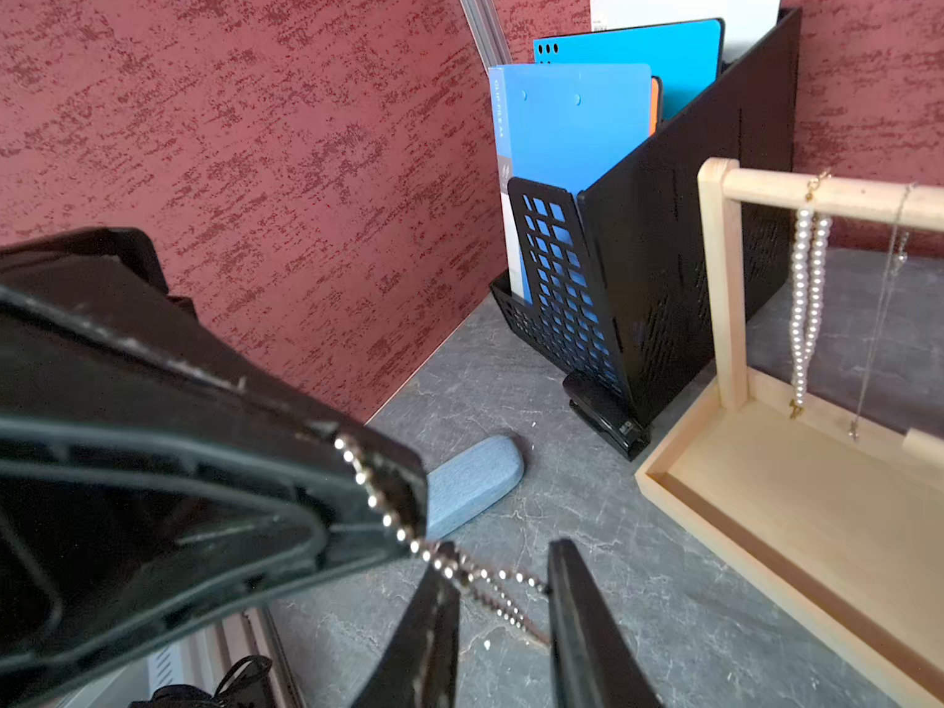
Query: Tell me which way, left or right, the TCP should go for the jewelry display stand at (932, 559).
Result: right
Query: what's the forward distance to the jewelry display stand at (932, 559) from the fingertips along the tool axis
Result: 0.135 m
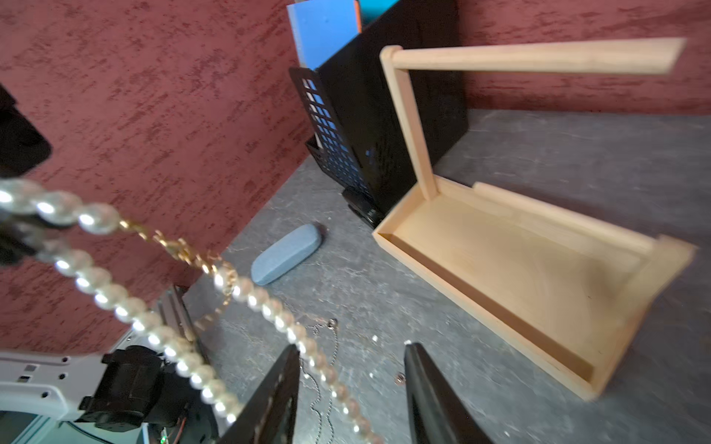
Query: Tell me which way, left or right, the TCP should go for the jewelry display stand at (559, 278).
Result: right
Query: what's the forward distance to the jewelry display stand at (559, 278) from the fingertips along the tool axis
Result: 0.184 m
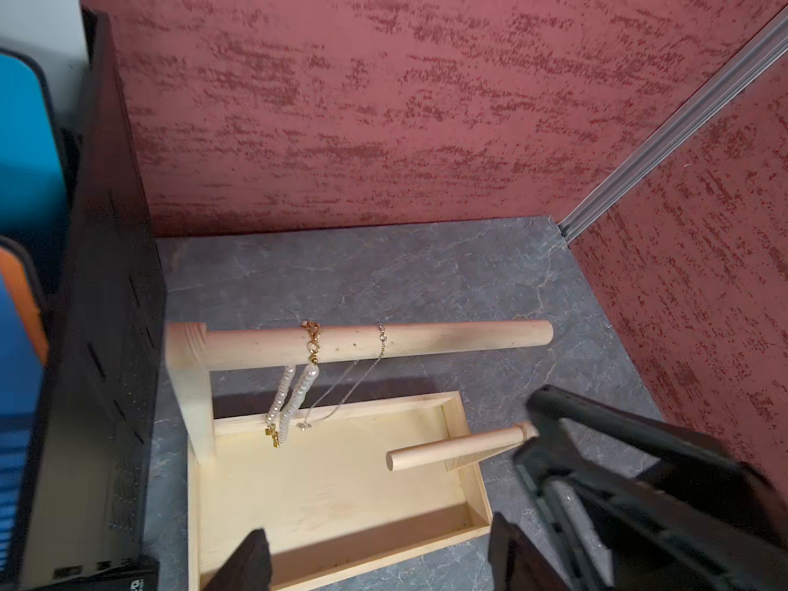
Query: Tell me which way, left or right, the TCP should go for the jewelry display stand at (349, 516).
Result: left
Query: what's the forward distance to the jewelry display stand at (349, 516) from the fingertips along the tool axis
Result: 0.208 m
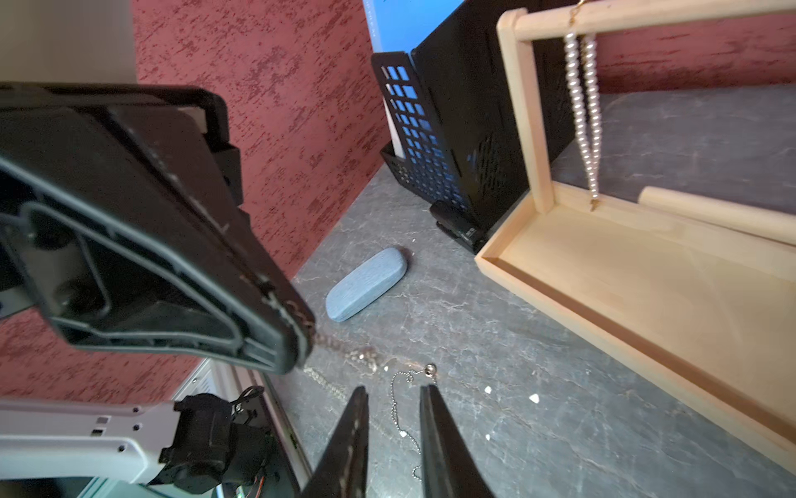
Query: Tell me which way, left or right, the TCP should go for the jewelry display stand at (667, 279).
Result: right
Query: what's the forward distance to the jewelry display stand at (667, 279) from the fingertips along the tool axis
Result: 0.189 m
